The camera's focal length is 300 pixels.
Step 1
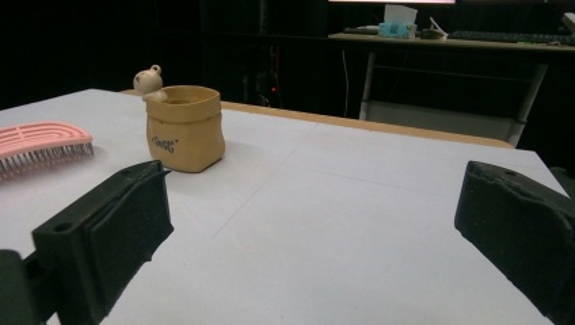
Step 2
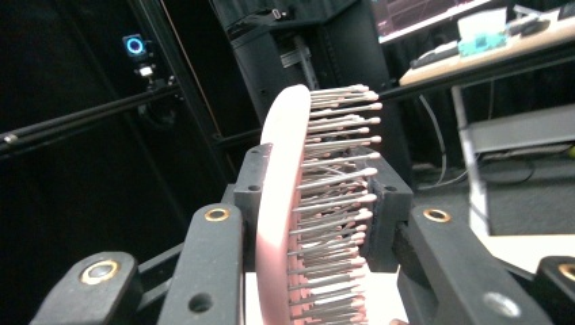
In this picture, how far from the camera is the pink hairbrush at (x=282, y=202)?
I'd estimate 0.076 m.
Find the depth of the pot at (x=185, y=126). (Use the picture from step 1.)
About 0.292 m.
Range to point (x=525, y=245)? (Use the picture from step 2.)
About 0.313 m.
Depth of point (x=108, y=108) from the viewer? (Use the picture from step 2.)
Depth: 1.065 m.
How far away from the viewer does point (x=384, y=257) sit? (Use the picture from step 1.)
Approximately 0.213 m.
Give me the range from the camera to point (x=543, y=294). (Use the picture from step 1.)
Its depth is about 0.065 m.
